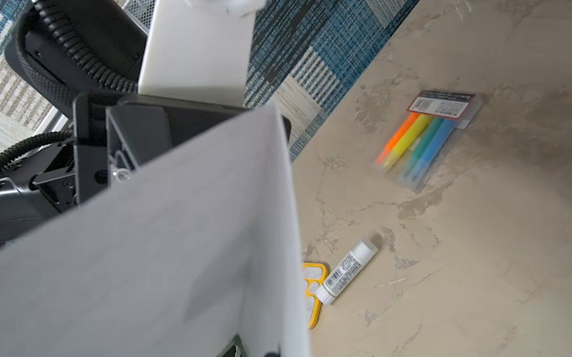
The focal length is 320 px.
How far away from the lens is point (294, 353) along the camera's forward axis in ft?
0.242

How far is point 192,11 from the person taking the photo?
133 millimetres

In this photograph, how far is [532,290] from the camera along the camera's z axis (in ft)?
0.904

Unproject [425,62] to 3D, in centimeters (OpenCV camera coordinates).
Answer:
(23.0, -17.9, 54.3)

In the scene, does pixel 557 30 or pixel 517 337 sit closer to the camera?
pixel 517 337

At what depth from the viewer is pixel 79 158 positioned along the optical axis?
14.5 cm

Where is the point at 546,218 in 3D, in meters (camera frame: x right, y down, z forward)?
(0.237, 0.035, 0.297)

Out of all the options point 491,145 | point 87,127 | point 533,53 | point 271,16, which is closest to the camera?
point 87,127

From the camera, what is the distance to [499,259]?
306 millimetres

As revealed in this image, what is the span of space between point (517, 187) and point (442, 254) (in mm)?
97

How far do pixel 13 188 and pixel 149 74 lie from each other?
177 millimetres

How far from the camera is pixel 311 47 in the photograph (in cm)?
68.9

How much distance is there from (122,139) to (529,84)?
44.2 cm

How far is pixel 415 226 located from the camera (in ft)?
1.284

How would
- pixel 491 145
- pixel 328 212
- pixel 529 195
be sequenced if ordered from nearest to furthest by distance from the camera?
pixel 529 195 < pixel 491 145 < pixel 328 212

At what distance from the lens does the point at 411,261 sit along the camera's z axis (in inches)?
14.60

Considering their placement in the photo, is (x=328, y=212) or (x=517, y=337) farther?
(x=328, y=212)

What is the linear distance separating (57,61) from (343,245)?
0.381 m

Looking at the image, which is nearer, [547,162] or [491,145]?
[547,162]

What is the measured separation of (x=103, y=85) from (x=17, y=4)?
0.499m

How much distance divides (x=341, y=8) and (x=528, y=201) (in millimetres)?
520

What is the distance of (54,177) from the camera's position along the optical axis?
232 mm

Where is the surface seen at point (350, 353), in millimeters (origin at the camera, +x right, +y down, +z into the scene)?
(73, 189, 365)
